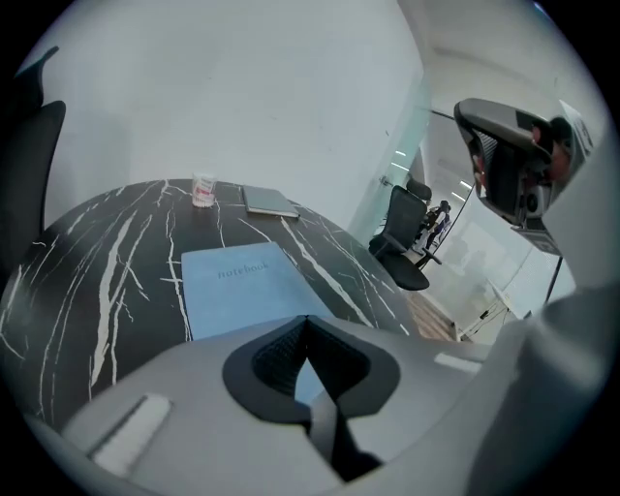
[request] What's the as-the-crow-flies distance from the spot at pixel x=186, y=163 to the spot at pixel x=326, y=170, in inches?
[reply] roughly 30.2 inches
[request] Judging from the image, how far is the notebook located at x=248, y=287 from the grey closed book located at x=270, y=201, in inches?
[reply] roughly 13.1 inches
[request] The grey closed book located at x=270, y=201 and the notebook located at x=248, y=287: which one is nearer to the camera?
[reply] the notebook
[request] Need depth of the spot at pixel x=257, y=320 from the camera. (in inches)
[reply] roughly 5.7 inches
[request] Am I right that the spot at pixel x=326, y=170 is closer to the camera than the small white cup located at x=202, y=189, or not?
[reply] no
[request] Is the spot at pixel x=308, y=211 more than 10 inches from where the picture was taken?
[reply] yes
